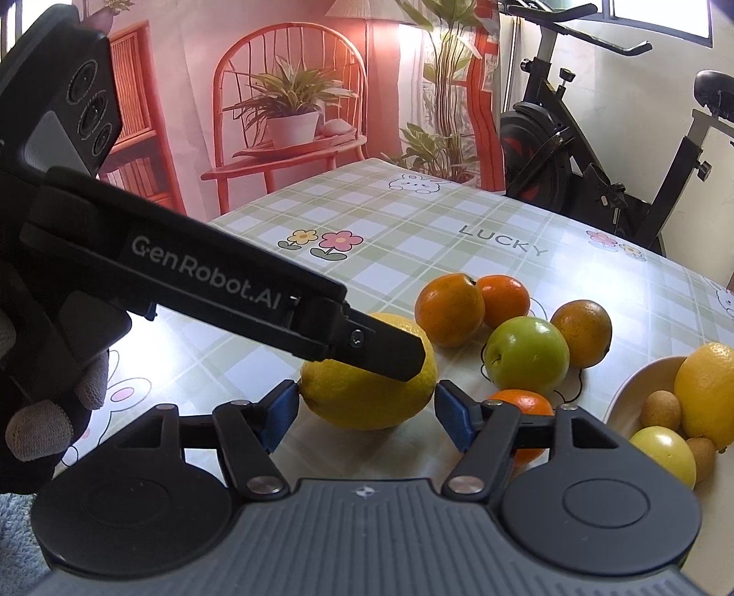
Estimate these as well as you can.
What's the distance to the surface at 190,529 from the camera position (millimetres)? 41 millimetres, roughly.
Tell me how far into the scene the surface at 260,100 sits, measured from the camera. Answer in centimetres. The camera is 68.0 centimetres from the surface at 260,100.
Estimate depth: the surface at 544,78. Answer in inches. The surface at 544,78 sits about 32.5 inches away.
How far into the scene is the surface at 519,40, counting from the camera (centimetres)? Its depth is about 105.0 centimetres.
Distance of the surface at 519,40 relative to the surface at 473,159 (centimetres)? 73.8 centimetres
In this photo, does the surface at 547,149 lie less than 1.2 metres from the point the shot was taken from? Yes
